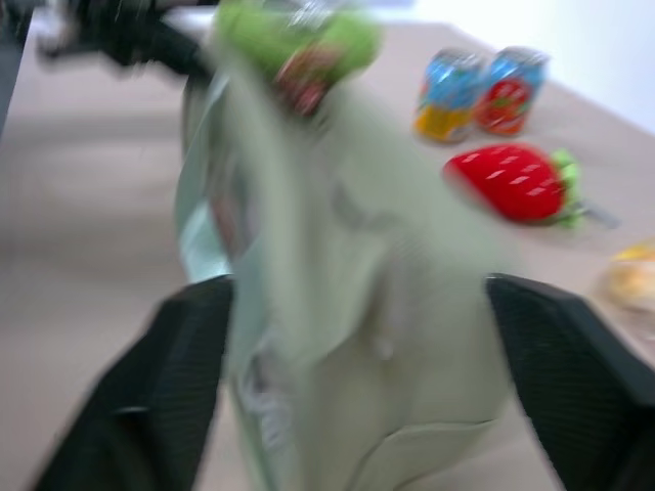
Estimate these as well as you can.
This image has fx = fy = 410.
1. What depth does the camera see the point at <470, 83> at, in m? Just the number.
0.430
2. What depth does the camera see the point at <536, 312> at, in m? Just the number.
0.080
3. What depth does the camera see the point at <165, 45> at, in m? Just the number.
0.254
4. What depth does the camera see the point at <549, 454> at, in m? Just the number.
0.076
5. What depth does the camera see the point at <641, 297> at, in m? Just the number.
0.282
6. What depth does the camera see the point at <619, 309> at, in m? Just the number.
0.300
